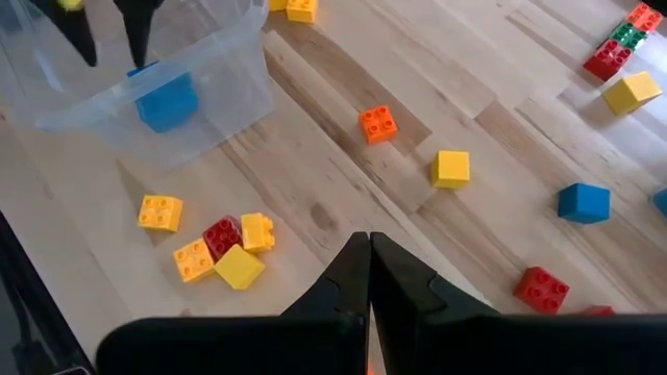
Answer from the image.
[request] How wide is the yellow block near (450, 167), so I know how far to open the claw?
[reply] 3.5 cm
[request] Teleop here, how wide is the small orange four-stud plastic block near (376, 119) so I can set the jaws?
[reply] 3.2 cm
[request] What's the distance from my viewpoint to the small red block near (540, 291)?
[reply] 29.9 cm
